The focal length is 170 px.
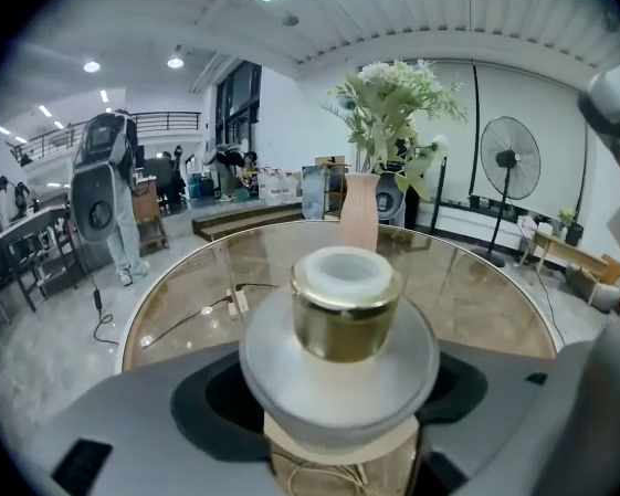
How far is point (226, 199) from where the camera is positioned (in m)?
2.98

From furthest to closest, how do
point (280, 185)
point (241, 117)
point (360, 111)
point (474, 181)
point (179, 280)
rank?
point (241, 117)
point (280, 185)
point (474, 181)
point (179, 280)
point (360, 111)

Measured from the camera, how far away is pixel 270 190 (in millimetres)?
2629

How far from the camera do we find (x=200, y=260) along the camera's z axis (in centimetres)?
30.1

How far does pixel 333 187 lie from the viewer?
6.809 ft

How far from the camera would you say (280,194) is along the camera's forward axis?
9.009ft

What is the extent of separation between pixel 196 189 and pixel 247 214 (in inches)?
183.72

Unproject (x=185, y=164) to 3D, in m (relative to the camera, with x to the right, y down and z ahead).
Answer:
(-5.167, -3.447, 5.721)

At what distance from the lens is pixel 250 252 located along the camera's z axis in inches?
15.61

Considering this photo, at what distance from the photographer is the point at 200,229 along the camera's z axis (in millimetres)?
1847

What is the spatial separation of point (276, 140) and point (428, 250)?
3.78 meters

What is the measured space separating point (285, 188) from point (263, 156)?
4.865 feet

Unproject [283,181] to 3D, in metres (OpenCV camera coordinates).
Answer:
(-0.464, -1.136, 2.768)

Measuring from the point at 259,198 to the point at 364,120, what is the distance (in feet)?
9.78

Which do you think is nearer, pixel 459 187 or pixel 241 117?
pixel 459 187

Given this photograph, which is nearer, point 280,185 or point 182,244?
point 182,244

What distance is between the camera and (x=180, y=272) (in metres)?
0.25

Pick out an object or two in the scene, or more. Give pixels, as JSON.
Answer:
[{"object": "standing fan", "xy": [510, 162]}, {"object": "small round frosted-glass container", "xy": [343, 357]}, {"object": "glass table", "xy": [174, 294]}]
